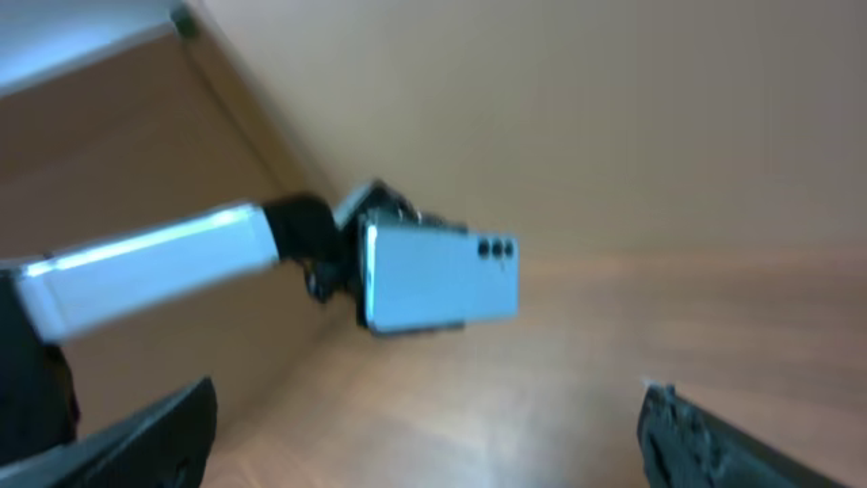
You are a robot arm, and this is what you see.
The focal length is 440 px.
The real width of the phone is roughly 7.4 centimetres.
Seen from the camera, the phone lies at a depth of 32.7 centimetres.
